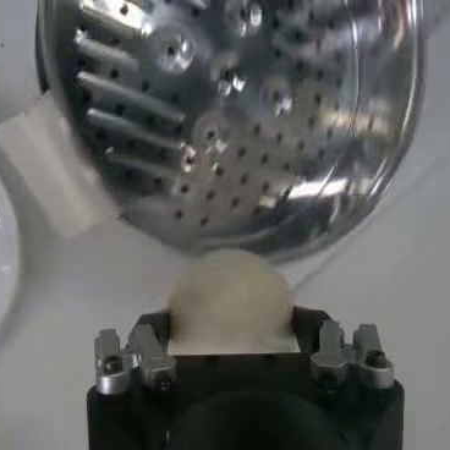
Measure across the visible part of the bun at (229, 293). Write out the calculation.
Real span: about 5.4 cm
Edges: (229, 251), (229, 344)
Span in pixels = 344 - 251 = 93 px
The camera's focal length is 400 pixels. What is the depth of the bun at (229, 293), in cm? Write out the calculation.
Depth = focal length * real span / span in pixels = 400 * 5.4 / 93 = 23.2 cm
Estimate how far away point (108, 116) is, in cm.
30.9
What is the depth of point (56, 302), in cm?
45.4
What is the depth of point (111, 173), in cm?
31.8
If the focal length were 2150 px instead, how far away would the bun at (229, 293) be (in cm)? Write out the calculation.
Depth = focal length * real span / span in pixels = 2150 * 5.4 / 93 = 124.8 cm
